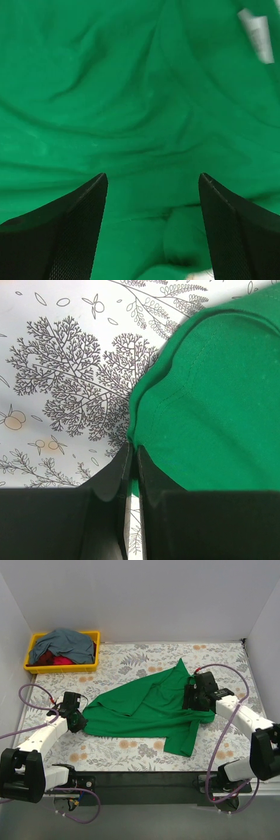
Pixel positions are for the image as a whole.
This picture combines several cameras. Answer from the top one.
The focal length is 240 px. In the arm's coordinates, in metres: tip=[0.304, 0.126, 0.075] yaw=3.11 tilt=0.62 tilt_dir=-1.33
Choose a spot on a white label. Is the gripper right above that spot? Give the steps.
White label: at (257, 36)
Where the gripper would land: (167, 148)
Error right in the picture ≈ 0.065 m
Error up in the picture ≈ 0.091 m
Picture right, in the arm's axes = (cos(yaw), sin(yaw)) = (cos(3.11), sin(3.11)) = (-1.000, 0.032)
Picture up, in the arm's axes = (-sin(yaw), cos(yaw)) = (-0.032, -1.000)
Move = error right × picture right + error up × picture up = 0.065 × (-1.000, 0.032) + 0.091 × (-0.032, -1.000) = (-0.068, -0.089) m
Target = tip + move = (0.304, 0.126) + (-0.068, -0.089) = (0.236, 0.037) m
Length of the move = √((-0.068)² + (-0.089)²) = 0.112 m
Lined up (within 0.02 m)? 0.112 ≥ 0.02, so no
